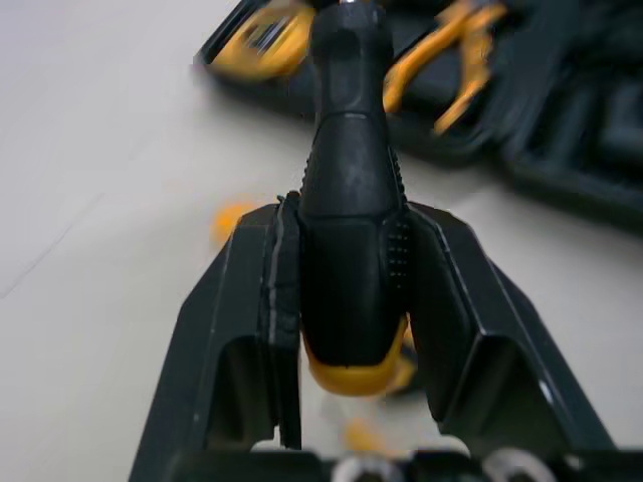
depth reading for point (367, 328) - 79 millimeters
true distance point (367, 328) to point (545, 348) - 31 millimeters
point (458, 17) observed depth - 259 millimeters
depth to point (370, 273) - 79 millimeters
